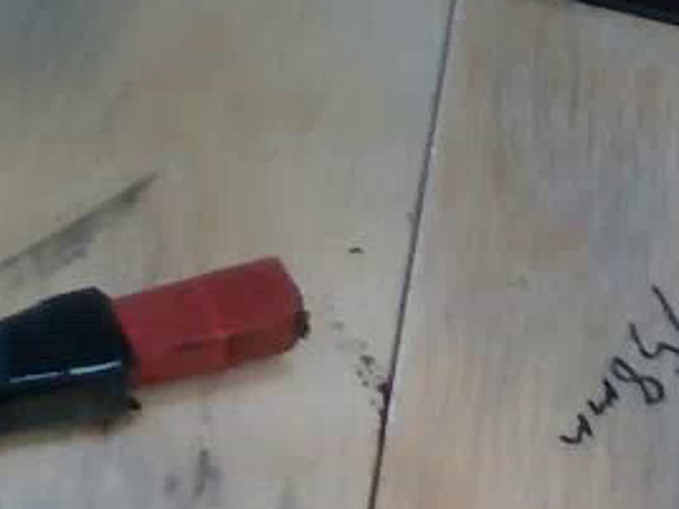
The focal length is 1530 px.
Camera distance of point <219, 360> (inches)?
15.2
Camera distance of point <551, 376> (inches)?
16.7
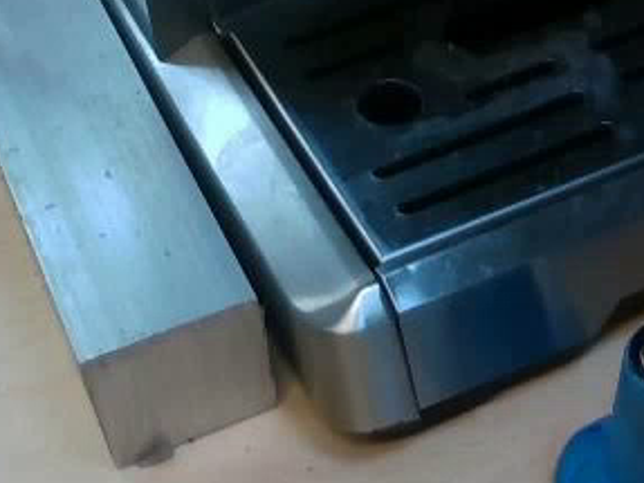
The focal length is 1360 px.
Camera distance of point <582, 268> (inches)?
14.6
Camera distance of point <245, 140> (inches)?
15.6
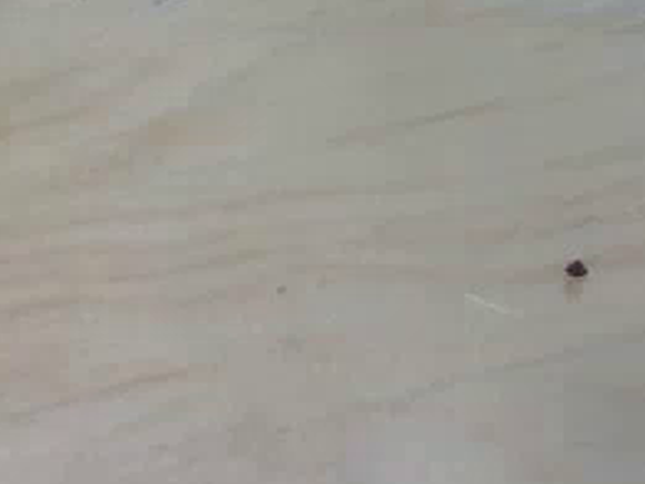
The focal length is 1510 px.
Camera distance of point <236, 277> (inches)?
12.1
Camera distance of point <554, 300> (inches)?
11.7
